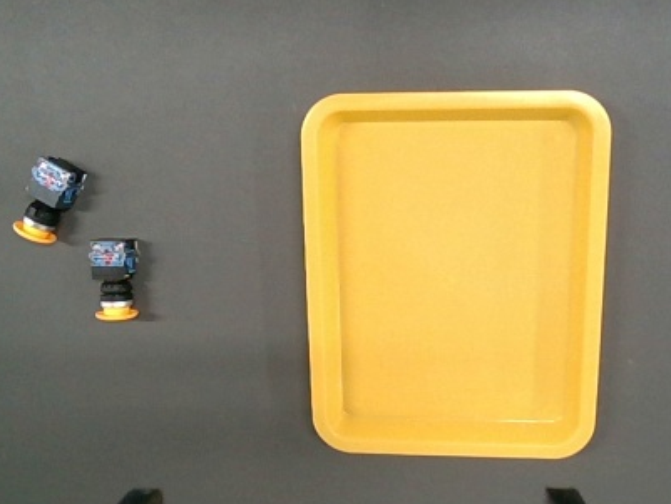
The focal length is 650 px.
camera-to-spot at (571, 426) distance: 58.9cm
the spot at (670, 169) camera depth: 55.5cm
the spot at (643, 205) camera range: 56.4cm
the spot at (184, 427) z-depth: 67.9cm
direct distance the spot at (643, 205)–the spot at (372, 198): 24.5cm
